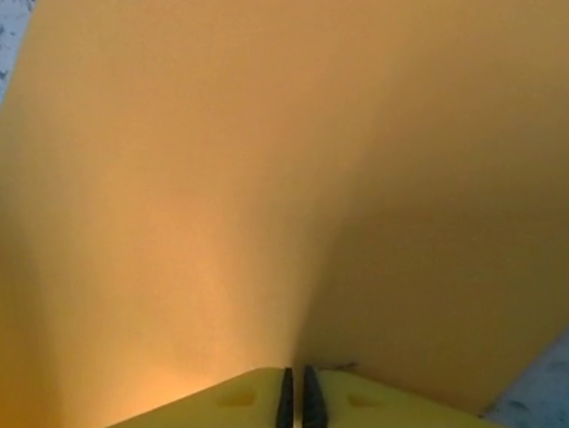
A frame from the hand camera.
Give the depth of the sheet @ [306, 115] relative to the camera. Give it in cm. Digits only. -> 8.3
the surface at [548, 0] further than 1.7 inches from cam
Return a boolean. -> True
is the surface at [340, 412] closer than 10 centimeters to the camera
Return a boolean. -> True
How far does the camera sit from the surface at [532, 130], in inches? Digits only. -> 2.8
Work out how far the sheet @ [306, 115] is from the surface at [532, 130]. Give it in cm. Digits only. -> 3.0
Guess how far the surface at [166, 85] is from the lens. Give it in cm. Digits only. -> 9.3
